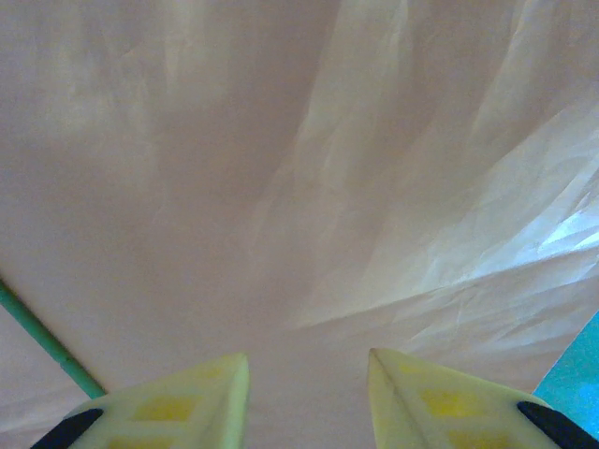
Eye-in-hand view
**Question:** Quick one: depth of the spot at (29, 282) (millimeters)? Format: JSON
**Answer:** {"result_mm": 160}

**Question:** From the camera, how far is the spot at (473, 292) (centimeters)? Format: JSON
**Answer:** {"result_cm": 13.5}

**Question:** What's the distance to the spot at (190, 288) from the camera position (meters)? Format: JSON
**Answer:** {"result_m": 0.150}

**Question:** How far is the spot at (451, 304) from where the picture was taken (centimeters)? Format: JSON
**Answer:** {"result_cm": 13.8}

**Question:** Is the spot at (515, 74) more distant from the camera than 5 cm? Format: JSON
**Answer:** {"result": true}

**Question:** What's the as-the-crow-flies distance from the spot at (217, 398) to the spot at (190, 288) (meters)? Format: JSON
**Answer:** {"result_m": 0.088}

